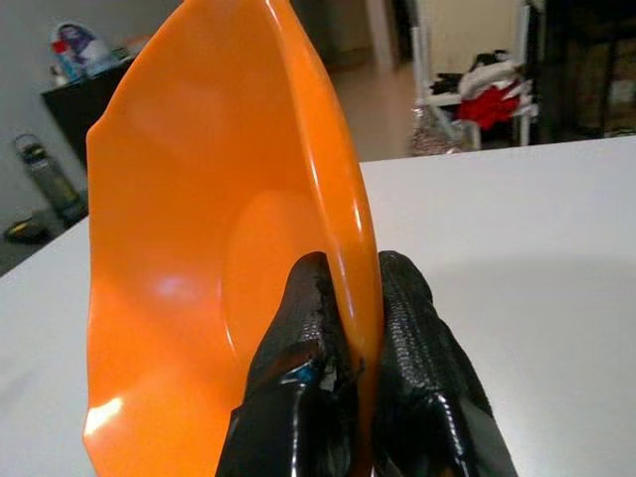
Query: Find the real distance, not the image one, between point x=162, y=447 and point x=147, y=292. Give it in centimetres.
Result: 7.0cm
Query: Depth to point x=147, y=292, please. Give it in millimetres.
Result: 195mm
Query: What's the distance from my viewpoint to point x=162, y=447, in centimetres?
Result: 17.4cm
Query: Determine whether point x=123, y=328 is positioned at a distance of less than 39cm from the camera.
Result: Yes
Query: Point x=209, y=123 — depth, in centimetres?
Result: 15.6cm
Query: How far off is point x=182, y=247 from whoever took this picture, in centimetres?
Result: 19.0cm
